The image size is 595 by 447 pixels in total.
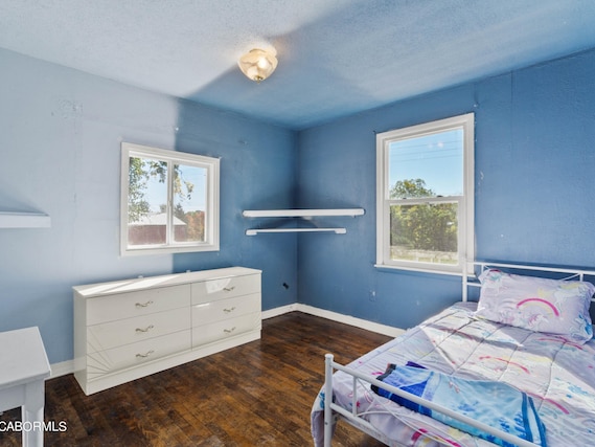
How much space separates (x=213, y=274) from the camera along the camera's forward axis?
124 inches

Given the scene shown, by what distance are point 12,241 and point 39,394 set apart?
5.81ft

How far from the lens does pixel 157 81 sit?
110 inches

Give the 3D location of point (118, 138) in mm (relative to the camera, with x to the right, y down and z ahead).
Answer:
(-1644, -777, 2786)

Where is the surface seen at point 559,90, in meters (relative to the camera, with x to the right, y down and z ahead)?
(2.06, -1.05, 2.54)

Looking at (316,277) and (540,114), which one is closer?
(540,114)

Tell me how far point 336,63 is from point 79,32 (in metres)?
1.87

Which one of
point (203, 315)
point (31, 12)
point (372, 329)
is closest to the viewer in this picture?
point (31, 12)

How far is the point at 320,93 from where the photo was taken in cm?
318

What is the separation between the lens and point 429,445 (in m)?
1.20

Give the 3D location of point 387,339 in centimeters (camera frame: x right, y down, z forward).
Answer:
(95, 123, 335)

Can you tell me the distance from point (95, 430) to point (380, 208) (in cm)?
314

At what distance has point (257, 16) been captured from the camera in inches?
75.8

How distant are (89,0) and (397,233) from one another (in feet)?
10.7

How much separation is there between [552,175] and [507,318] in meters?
1.21

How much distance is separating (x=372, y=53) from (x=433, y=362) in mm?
2187

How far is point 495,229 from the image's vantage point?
9.34 ft

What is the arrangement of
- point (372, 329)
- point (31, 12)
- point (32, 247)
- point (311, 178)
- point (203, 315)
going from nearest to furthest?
point (31, 12) → point (32, 247) → point (203, 315) → point (372, 329) → point (311, 178)

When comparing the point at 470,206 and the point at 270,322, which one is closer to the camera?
the point at 470,206

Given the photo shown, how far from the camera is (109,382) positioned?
91.9 inches

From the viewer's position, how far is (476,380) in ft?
5.03

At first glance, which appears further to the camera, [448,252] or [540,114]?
[448,252]

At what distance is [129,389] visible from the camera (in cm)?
232
